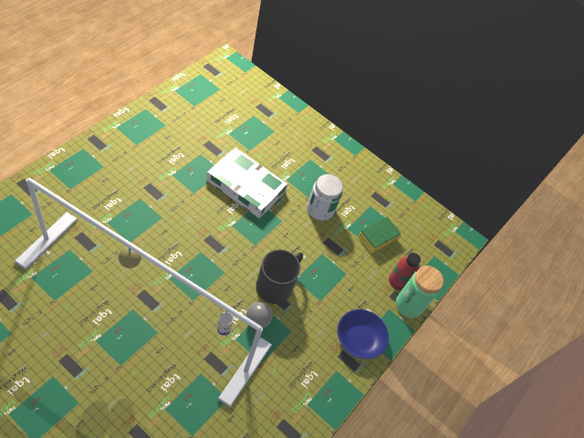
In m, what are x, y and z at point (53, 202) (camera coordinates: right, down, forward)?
(-0.555, -0.039, 1.416)

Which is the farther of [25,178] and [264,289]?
[25,178]

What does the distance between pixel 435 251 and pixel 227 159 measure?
22.52 inches

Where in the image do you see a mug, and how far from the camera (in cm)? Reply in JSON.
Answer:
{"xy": [280, 272], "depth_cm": 141.6}

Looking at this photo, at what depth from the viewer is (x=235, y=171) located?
59.58 inches

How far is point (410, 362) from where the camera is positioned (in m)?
2.13

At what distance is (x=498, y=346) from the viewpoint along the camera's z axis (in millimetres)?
2225

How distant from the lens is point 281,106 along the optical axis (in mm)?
1711

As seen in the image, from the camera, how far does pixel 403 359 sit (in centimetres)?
213.1

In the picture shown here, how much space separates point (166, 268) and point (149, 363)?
25.5 cm

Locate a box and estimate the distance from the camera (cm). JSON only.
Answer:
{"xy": [246, 182], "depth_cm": 150.1}

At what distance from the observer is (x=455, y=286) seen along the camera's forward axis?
233.2 cm

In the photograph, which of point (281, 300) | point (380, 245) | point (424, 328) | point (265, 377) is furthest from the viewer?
point (424, 328)

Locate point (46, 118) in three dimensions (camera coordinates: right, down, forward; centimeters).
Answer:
(-97.5, -40.1, 242.5)

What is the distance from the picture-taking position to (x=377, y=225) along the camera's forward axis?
4.931 feet

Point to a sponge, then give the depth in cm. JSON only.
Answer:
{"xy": [379, 234], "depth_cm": 148.9}

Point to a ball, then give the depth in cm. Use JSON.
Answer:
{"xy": [129, 258], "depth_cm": 115.0}

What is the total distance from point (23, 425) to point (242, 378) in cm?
42.2

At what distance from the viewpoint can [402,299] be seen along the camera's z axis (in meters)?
1.38

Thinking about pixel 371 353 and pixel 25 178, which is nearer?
pixel 371 353

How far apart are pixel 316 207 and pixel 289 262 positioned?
0.600 feet
